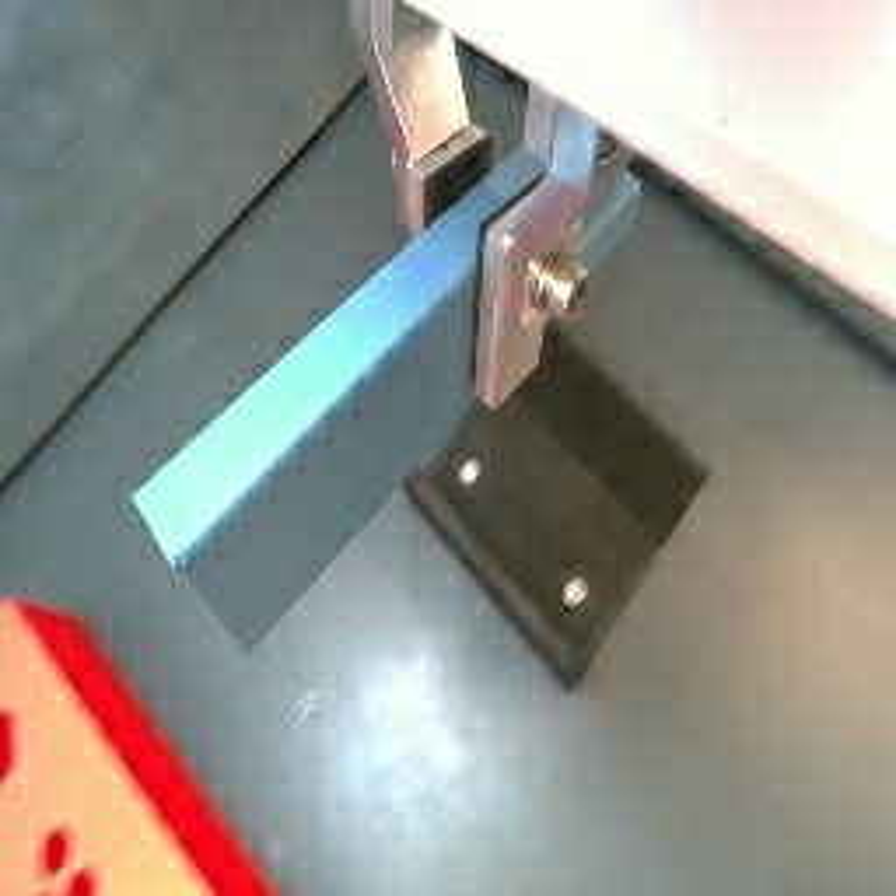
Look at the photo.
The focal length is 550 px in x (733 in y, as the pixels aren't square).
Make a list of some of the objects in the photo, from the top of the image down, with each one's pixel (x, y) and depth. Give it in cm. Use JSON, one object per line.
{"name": "black metal bracket", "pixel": [561, 498], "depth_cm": 30.5}
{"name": "red board with holes", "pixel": [92, 799], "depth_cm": 25.4}

